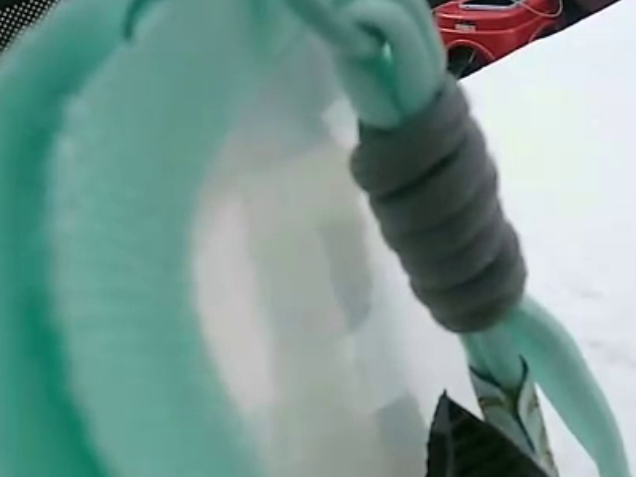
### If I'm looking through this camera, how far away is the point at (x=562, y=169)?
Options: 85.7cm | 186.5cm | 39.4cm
39.4cm

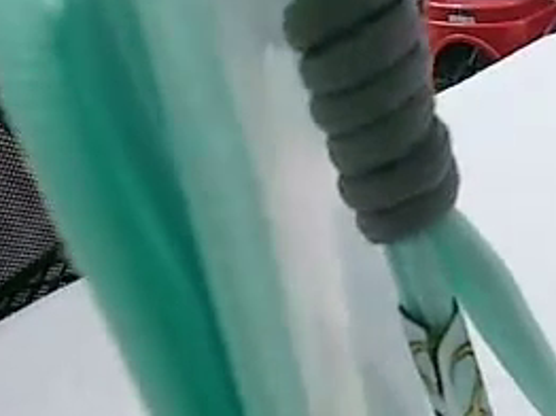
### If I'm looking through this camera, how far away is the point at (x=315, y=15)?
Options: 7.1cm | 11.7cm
11.7cm

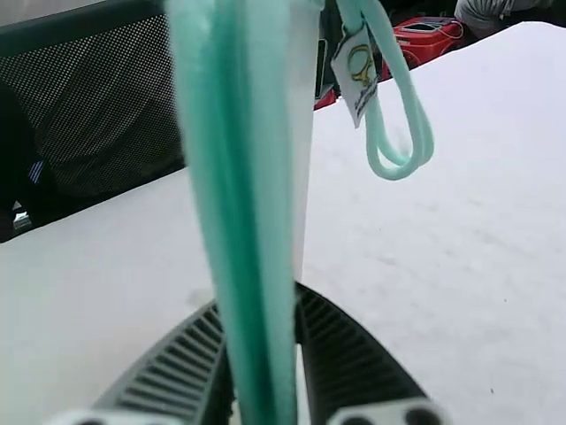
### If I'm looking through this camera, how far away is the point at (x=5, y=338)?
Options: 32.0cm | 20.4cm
32.0cm

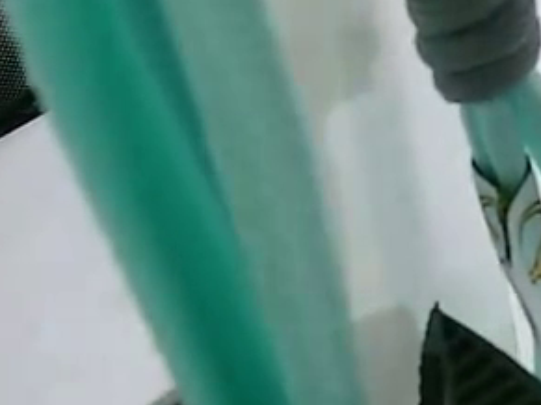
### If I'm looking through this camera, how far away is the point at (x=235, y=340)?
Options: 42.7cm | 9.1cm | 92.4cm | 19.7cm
9.1cm

